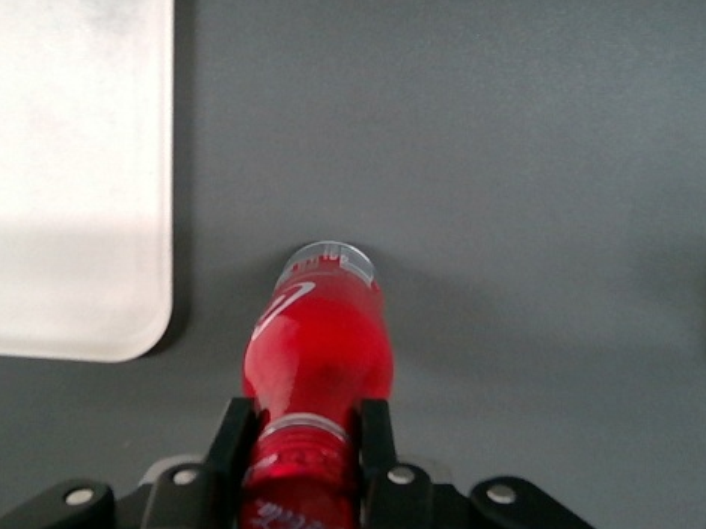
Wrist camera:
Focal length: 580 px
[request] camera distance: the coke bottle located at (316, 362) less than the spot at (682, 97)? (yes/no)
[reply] Yes.
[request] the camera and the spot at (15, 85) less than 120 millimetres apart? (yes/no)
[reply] No.
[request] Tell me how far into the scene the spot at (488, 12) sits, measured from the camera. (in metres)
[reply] 0.284 metres.
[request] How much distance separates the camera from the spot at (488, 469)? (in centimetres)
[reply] 34.4 centimetres.
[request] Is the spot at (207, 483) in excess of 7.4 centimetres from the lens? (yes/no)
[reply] Yes.
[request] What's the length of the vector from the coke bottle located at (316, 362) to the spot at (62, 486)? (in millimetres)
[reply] 77 millimetres.
